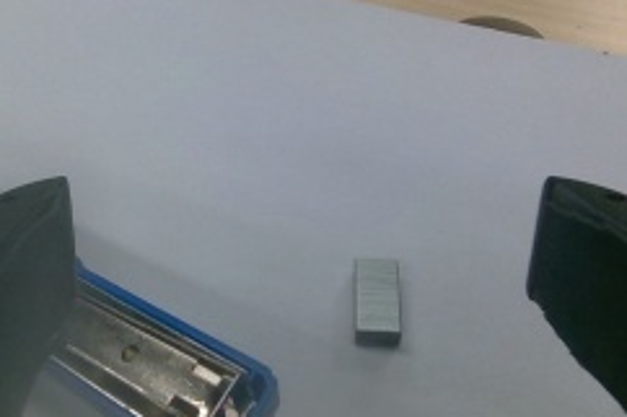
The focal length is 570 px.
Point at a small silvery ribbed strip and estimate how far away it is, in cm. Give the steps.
Position in the image: (374, 270)
Edges: (378, 260), (378, 345)
Size in the image = 345 − 260 = 85 px
Real size ≈ 2.5 cm
Depth = focal length × real size ÷ size in the image = 570 × 2.5 ÷ 85 = 16.8 cm
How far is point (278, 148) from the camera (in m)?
0.216
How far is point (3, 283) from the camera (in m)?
0.072
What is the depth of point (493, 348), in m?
0.154
